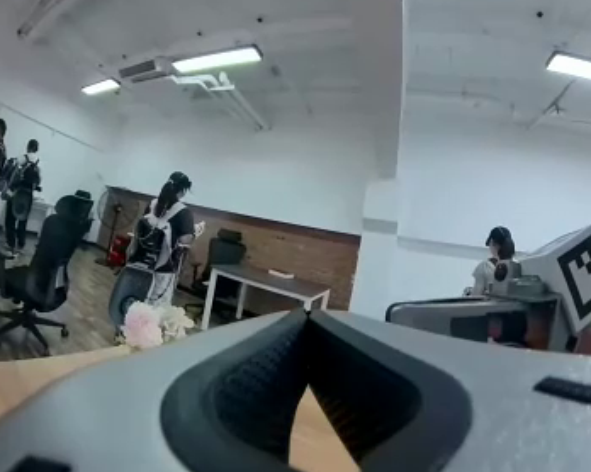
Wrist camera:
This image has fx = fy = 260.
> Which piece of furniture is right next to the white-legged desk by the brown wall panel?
A dark office chair is next to the desk.
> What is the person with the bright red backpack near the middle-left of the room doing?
The backpack isn't red; it's black and grey.
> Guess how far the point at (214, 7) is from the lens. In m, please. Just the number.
2.01
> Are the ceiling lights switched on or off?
Switched on
